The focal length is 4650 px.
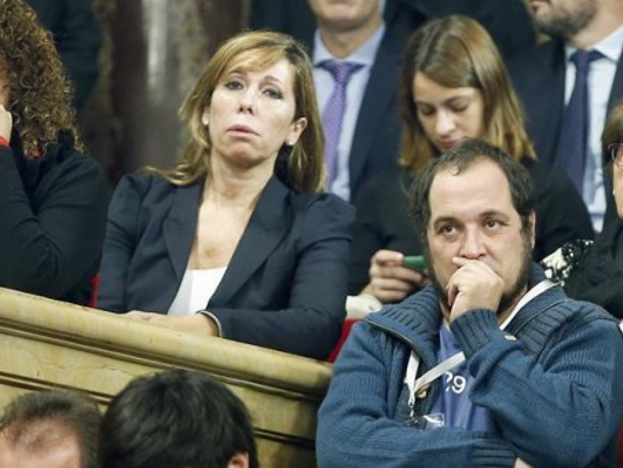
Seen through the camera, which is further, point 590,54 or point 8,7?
point 590,54

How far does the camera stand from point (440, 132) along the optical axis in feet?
43.4

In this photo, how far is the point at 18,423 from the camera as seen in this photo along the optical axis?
8.98 m

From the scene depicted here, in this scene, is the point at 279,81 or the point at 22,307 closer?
the point at 22,307

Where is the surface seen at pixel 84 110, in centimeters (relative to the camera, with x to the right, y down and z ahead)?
(-81, -44, 1659)

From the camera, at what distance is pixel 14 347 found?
988 cm

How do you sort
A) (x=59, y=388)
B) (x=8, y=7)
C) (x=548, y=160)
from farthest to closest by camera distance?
(x=548, y=160)
(x=8, y=7)
(x=59, y=388)

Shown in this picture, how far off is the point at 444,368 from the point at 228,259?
1809 millimetres

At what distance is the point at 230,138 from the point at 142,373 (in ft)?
6.26

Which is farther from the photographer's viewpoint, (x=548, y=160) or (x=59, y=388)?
(x=548, y=160)

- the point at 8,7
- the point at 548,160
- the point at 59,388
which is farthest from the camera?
the point at 548,160

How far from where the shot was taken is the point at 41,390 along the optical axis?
9945 mm

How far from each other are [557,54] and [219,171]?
2.89 meters

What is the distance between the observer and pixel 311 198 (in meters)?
11.9

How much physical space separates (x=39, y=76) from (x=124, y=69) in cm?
486

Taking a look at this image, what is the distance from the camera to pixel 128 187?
1220 cm

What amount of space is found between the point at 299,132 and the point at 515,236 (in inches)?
77.5

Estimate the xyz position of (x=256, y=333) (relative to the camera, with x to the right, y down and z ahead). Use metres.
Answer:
(-0.13, 0.24, 11.00)

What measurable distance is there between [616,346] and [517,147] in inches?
126

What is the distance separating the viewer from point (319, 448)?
10047mm

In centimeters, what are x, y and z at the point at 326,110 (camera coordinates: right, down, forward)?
(5, -40, 1514)

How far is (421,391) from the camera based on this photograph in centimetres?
1007

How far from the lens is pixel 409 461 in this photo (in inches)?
380
